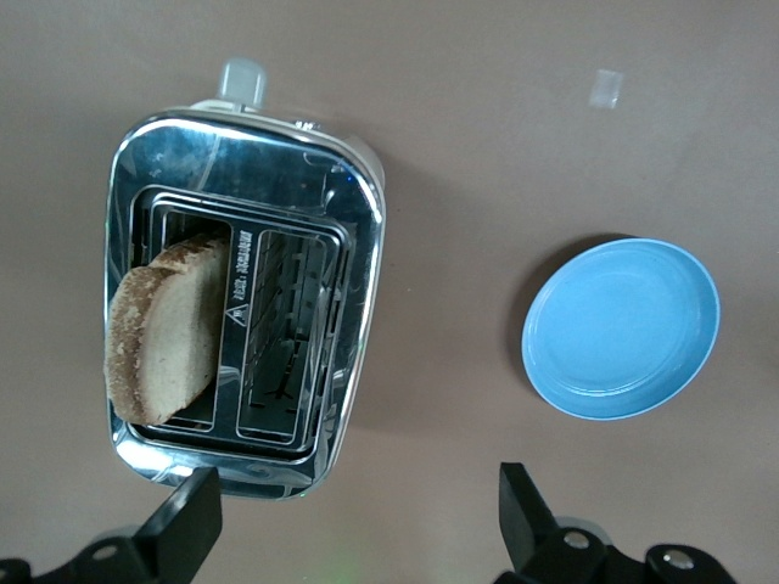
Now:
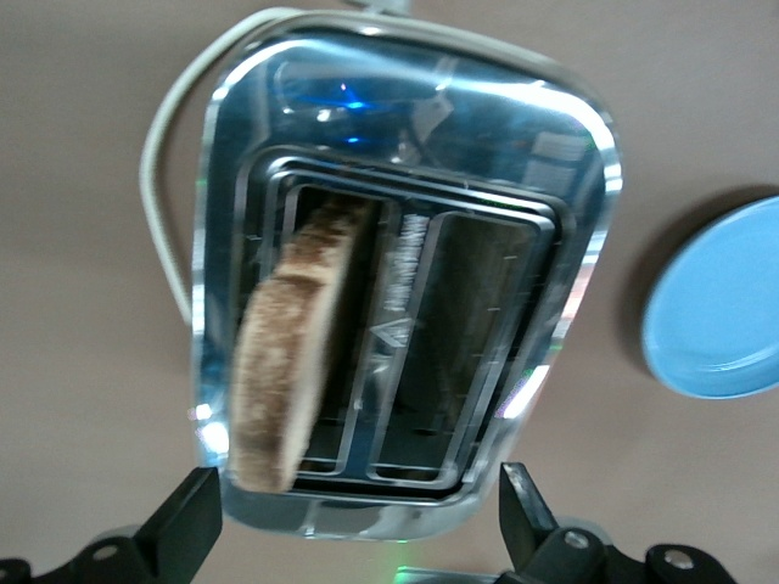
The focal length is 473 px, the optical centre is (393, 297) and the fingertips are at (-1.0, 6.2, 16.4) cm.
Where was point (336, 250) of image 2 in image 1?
[196, 254]
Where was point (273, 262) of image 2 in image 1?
[153, 261]
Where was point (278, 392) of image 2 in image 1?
[132, 334]
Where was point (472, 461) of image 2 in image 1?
[316, 429]
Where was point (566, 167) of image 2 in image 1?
[341, 201]
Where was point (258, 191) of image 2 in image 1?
[144, 214]
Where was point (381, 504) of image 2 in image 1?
[248, 460]
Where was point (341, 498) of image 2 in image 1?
[213, 452]
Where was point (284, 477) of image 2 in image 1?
[146, 407]
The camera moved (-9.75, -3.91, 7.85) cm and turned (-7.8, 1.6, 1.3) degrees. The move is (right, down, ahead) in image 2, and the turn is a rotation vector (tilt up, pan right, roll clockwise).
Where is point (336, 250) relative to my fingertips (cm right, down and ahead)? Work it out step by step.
Match in image 1: (196, 254)
Lens distortion: small
With the camera's turn undone = (196, 254) rotated by (7.8, -1.6, -1.3) degrees = (174, 192)
Disparity in x = 174 - 336 = -162 px
Pixels from centre = 174 - 393 = -219 px
Depth = (focal length * move right - pixels from centre * move ahead) / disparity = (473 * (-9.75) - (-219) * 7.85) / (-162) = (-4611.75 - (-1719.15)) / (-162) = -2892.6 / (-162) = 17.9 cm
Right of the camera = (x - centre x) * depth / focal length = (336 - 393) * 17.9 / 473 = -2.2 cm
Down from the camera = (y - centre y) * depth / focal length = (250 - 297) * 17.9 / 473 = -1.8 cm
Offset = (right, down, depth) - fingertips = (-2.2, -1.8, 17.9) - (-1.0, 6.2, 16.4) = (-1.2, -8.0, 1.5) cm
Between the fingers? no
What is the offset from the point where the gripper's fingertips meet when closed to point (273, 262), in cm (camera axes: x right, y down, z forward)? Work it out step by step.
Match in image 1: (153, 261)
Lens distortion: small
With the camera's turn undone = (153, 261) rotated by (7.8, -1.6, -1.3) degrees = (130, 200)
Disparity in x = 130 - 273 = -143 px
Pixels from centre = 130 - 393 = -263 px
Depth = (focal length * move right - pixels from centre * move ahead) / disparity = (473 * (-9.75) - (-263) * 7.85) / (-143) = (-4611.75 - (-2064.55)) / (-143) = -2547.2 / (-143) = 17.8 cm
Right of the camera = (x - centre x) * depth / focal length = (273 - 393) * 17.8 / 473 = -4.5 cm
Down from the camera = (y - centre y) * depth / focal length = (262 - 297) * 17.8 / 473 = -1.3 cm
Offset = (right, down, depth) - fingertips = (-4.5, -1.3, 17.8) - (-1.0, 6.2, 16.4) = (-3.5, -7.5, 1.4) cm
Between the fingers? no
